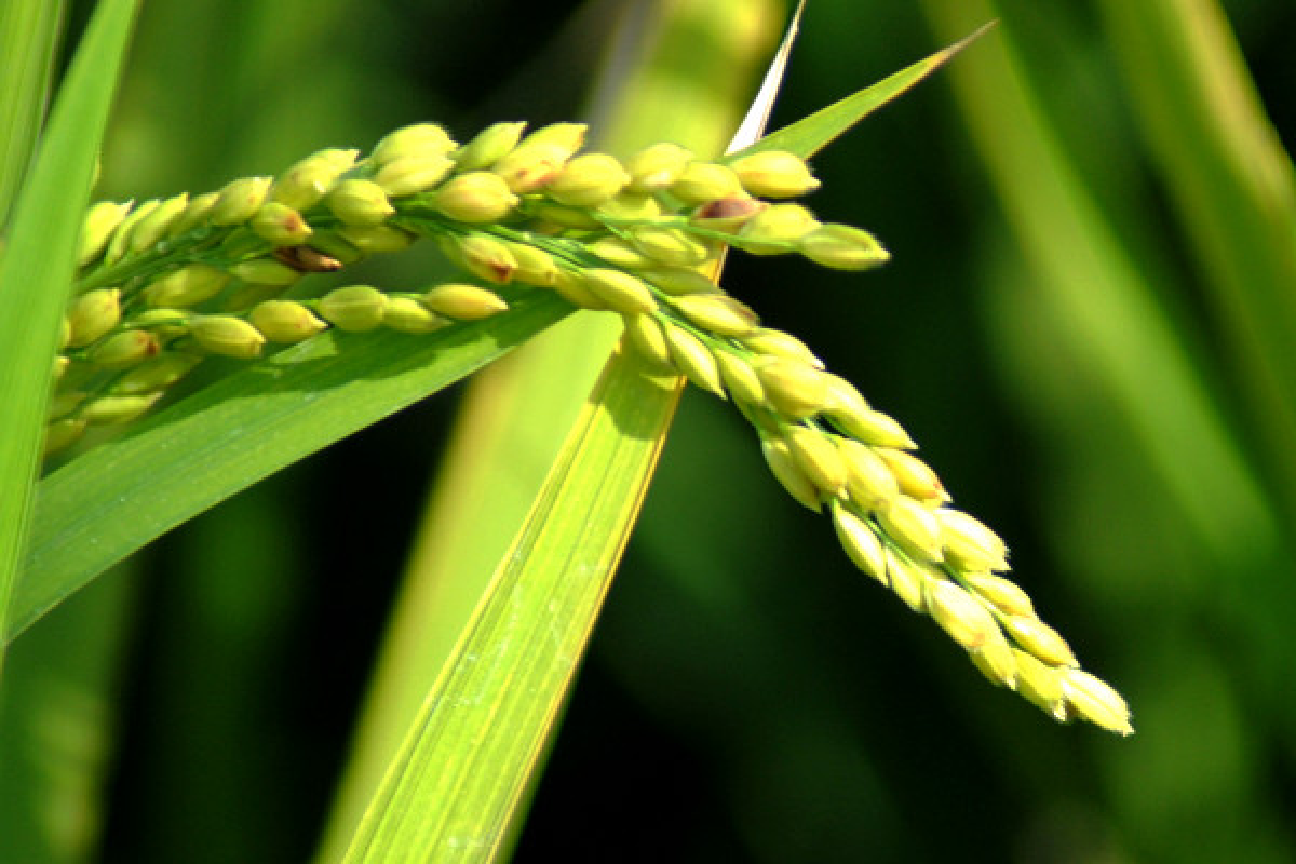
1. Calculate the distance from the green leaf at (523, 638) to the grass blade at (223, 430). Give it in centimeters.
3.2 cm
